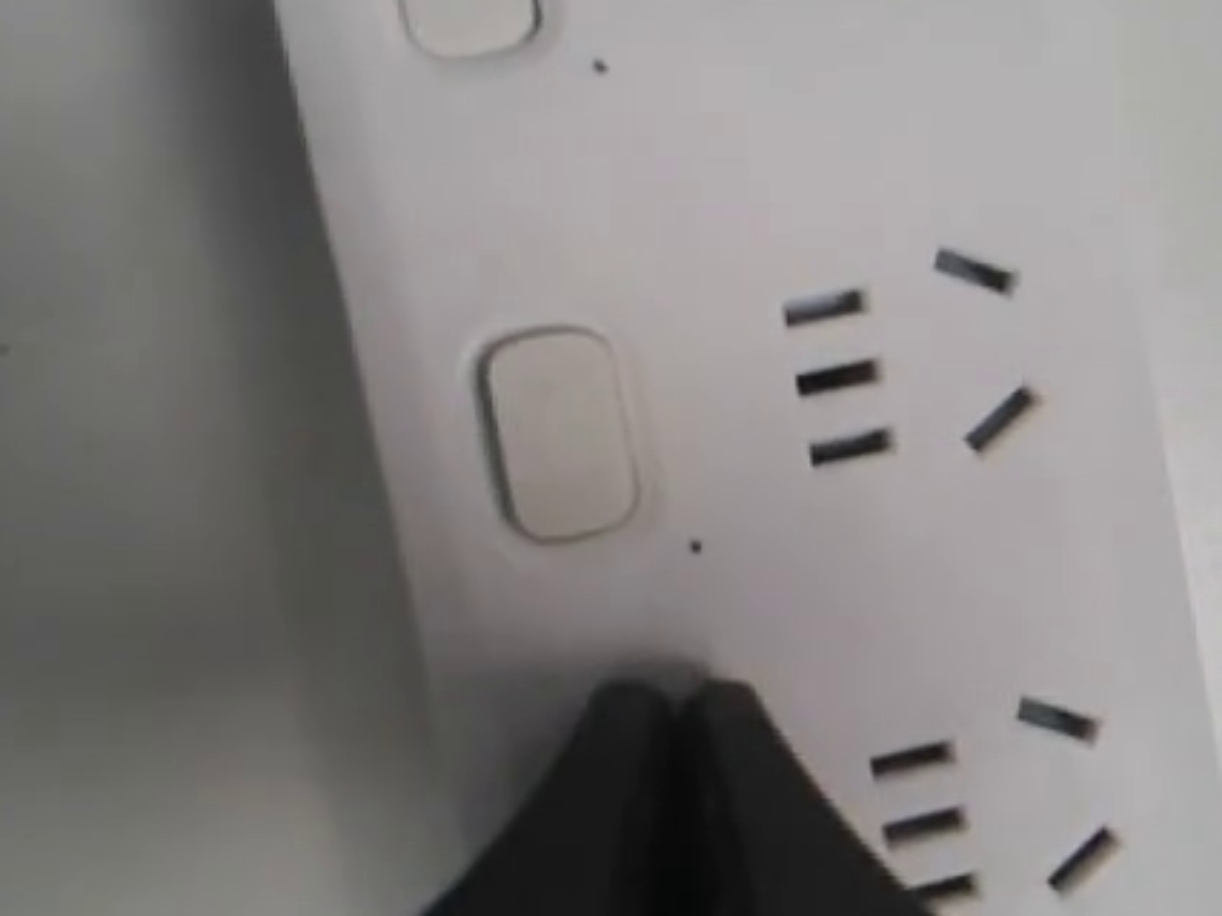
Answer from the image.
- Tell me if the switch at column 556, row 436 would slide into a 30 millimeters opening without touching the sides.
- yes
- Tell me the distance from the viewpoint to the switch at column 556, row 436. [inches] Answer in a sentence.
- The estimated depth of the switch at column 556, row 436 from the camera is 4.5 inches.
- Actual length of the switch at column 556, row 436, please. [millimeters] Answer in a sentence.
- At full length, the switch at column 556, row 436 measures close to 17 millimeters.
